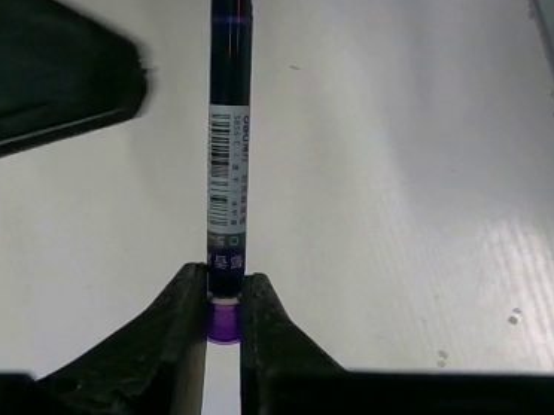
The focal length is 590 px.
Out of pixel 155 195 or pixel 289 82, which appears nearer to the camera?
pixel 289 82

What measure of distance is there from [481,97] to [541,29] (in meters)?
0.036

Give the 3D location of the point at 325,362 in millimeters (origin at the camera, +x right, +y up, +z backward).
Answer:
(7, -24, -91)

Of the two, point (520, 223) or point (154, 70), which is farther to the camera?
point (154, 70)

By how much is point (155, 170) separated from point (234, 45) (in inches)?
9.01

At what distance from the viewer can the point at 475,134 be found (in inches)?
10.61

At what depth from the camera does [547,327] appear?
0.893ft

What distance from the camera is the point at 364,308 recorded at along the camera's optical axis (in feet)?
1.012

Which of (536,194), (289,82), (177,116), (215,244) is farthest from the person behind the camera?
(177,116)

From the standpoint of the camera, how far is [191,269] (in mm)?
140

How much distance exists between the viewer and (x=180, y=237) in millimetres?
351

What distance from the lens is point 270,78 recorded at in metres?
0.307

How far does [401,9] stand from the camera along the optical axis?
10.73 inches

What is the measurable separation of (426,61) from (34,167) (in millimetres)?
266

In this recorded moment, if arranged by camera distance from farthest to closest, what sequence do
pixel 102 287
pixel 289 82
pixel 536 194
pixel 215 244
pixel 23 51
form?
pixel 102 287 → pixel 289 82 → pixel 536 194 → pixel 215 244 → pixel 23 51

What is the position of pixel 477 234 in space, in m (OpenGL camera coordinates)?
(0.093, -0.013, -0.277)

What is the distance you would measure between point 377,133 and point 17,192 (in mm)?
262

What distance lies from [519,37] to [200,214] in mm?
188

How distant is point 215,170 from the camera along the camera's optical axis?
0.445ft

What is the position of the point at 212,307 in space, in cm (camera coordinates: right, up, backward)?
(-1.6, -2.5, -14.3)

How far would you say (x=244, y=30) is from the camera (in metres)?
0.131

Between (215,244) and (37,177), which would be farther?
(37,177)

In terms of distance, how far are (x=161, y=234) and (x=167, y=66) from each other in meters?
0.100
